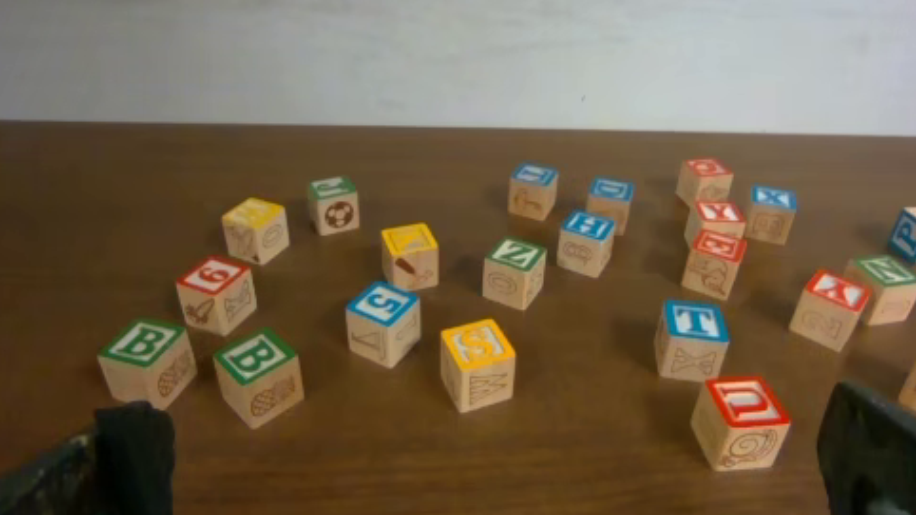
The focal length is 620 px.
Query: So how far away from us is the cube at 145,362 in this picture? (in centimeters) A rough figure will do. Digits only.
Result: 29
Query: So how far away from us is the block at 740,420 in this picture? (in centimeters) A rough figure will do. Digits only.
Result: 28
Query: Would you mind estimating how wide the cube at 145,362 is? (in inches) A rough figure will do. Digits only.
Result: 2
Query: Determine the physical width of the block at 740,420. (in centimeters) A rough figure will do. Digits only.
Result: 4
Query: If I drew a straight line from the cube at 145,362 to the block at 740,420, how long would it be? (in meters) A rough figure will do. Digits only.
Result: 0.28
